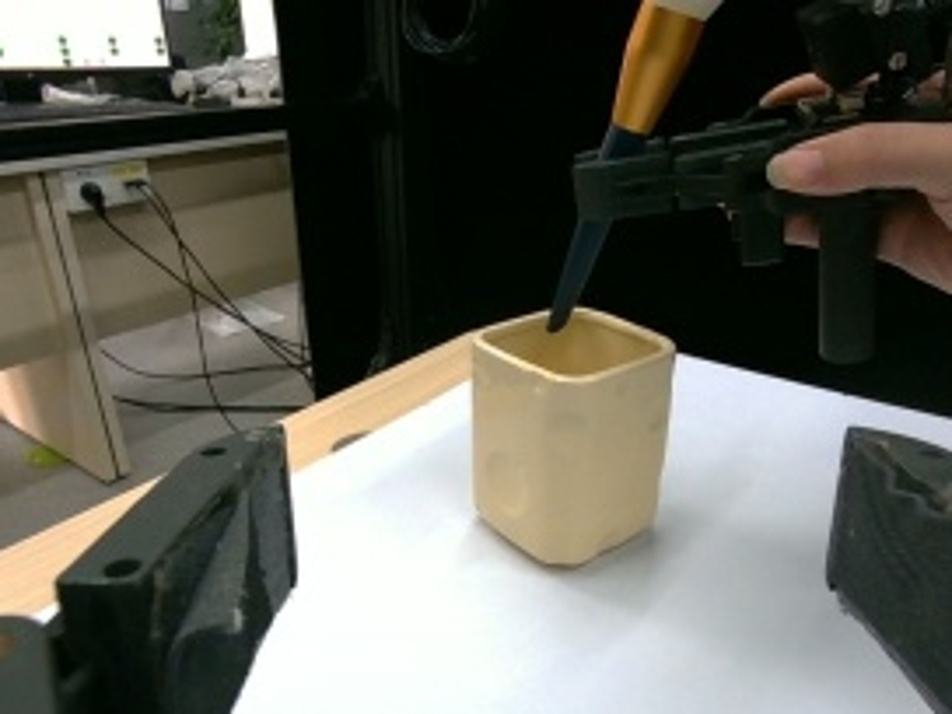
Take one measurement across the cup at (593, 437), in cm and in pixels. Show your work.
True size ≈ 9.7 cm
Edges: (474, 437), (666, 437)
Size in the image = 666 − 474 = 192 px
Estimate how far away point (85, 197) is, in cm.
143.3
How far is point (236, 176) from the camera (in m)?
1.68
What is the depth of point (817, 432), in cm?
53.1
